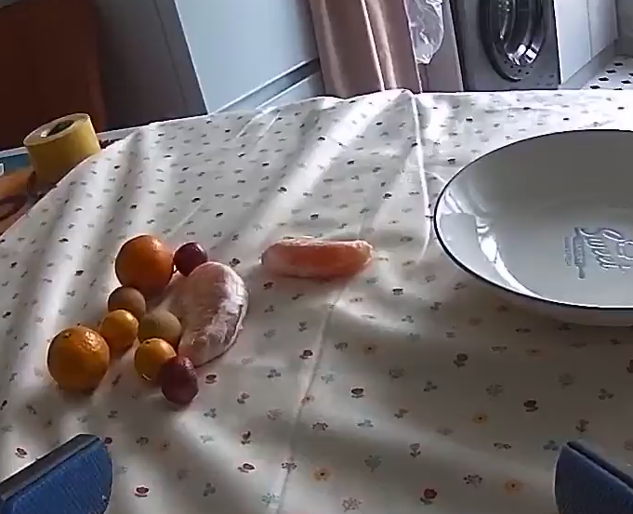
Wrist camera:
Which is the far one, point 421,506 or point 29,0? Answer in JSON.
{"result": "point 29,0"}
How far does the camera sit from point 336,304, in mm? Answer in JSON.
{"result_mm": 425}
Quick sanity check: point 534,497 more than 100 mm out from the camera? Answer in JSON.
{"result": true}
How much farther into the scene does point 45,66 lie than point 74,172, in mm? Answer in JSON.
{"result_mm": 580}
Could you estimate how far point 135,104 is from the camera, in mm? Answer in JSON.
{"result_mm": 1348}
